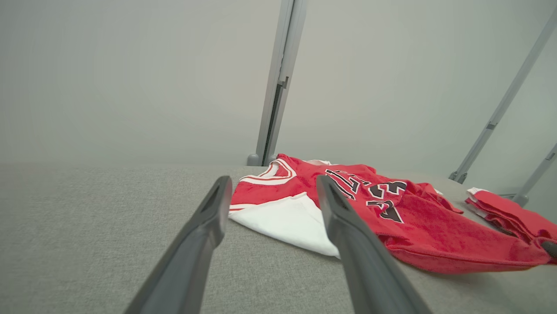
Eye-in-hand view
Q: Is pixel (360,192) more remote from the camera than pixel (316,262)? True or false?
A: True.
Q: Tell me the distance between the camera and pixel (90,249). Answer in a sentence.
A: I'd say 7.3in.
Q: Is the camera more than 20in away from pixel (351,110)? True or false?
A: True.
